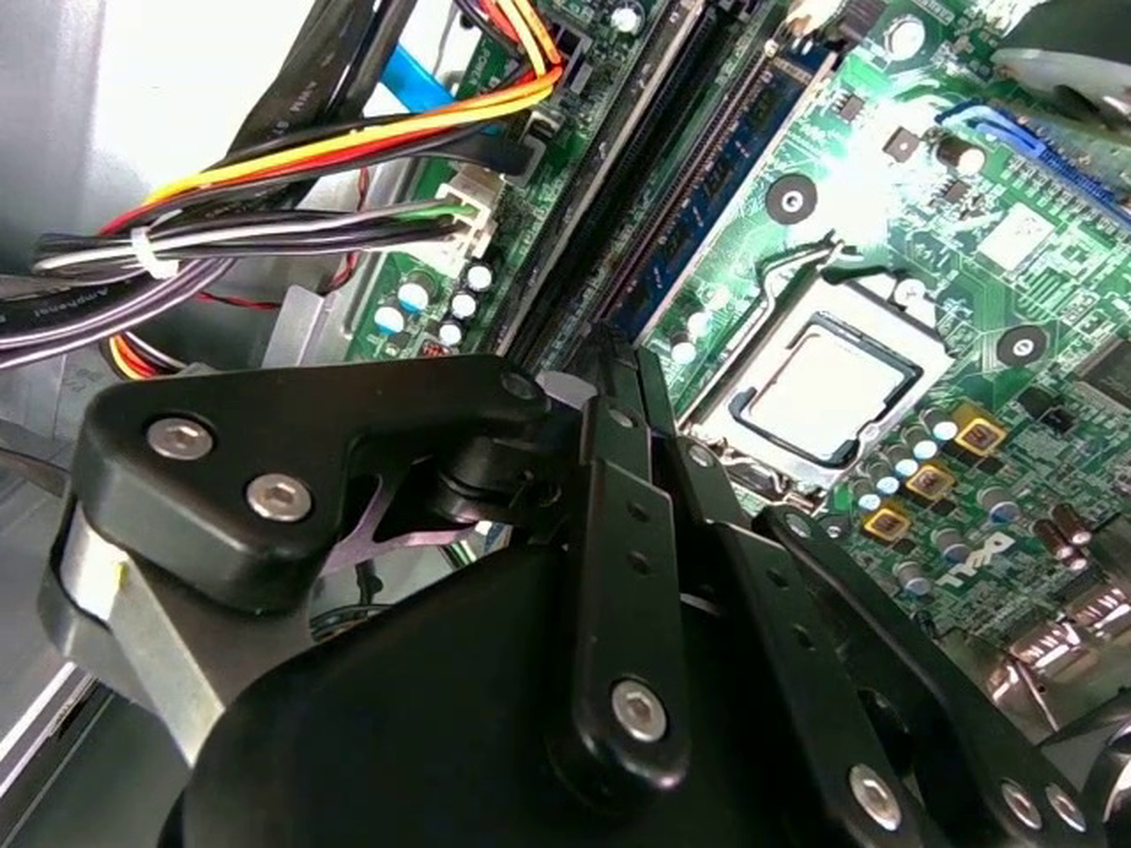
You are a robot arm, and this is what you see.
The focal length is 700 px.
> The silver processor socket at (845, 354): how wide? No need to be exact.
roughly 6cm
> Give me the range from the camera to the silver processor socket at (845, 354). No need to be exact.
roughly 18cm
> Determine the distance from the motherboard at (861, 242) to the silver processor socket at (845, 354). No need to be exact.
roughly 3cm
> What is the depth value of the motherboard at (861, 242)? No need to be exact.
roughly 17cm
